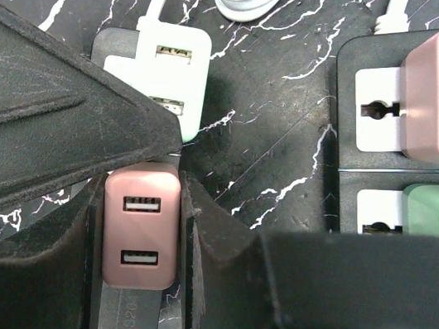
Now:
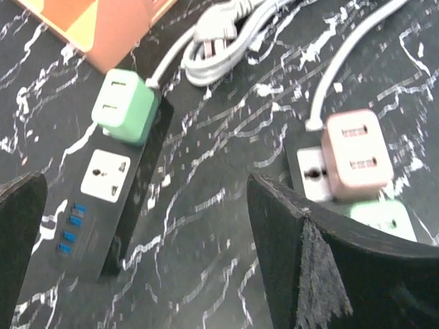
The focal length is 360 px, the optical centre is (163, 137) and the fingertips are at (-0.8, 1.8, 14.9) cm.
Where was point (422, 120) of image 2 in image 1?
out of view
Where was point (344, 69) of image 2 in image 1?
out of view
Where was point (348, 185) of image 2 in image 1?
out of view
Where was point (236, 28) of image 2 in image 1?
out of view
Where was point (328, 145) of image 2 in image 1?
[425, 70]
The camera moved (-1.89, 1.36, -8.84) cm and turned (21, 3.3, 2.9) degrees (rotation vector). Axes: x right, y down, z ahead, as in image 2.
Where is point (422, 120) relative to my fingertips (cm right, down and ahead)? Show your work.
Same point in image 1: out of view, so can't triangulate
Depth ~ 25.1 cm
Right of the camera ~ 18.4 cm
Down from the camera ~ -1.2 cm
From the fingertips = (right, down, depth) - fingertips = (18.4, -1.2, 25.1) - (-0.8, 1.8, 14.9) = (19.2, -3.0, 10.2) cm
Is that point where the fingertips would close? no
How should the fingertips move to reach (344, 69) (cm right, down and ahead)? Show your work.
Same point in image 1: out of view, so can't triangulate
Depth ~ 28.0 cm
Right of the camera ~ 14.3 cm
Down from the camera ~ -5.3 cm
From the fingertips = (right, down, depth) - fingertips = (14.3, -5.3, 28.0) - (-0.8, 1.8, 14.9) = (15.1, -7.1, 13.1) cm
Is that point where the fingertips would close? no
